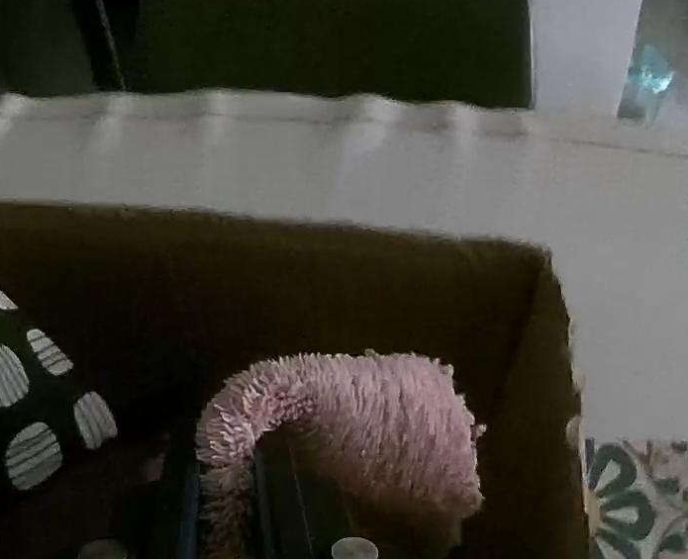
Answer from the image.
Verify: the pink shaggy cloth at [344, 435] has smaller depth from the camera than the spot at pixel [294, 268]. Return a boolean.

True

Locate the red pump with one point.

Can't see any red pump.

